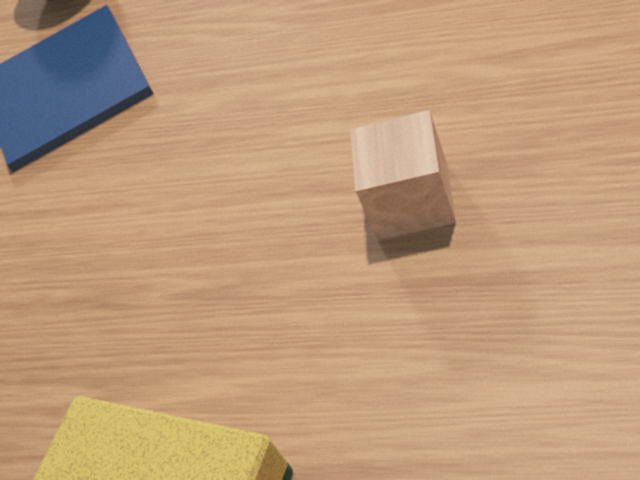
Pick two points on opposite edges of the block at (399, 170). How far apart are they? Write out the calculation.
Physical size ≈ 5.0 cm
Opposite edges: (388, 120), (413, 231)
Apparent size = √((413 − 388)² + (231 − 120)²) = 114 px
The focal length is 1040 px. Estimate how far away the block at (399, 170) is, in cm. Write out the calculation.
Depth = focal length × physical size ÷ apparent size = 1040 × 5.0 ÷ 114 = 45.6 cm
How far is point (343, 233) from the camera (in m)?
0.47
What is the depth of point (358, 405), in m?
0.42
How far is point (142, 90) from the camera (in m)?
0.57
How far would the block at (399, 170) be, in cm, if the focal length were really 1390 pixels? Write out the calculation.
Depth = focal length × physical size ÷ apparent size = 1390 × 5.0 ÷ 114 = 61.0 cm
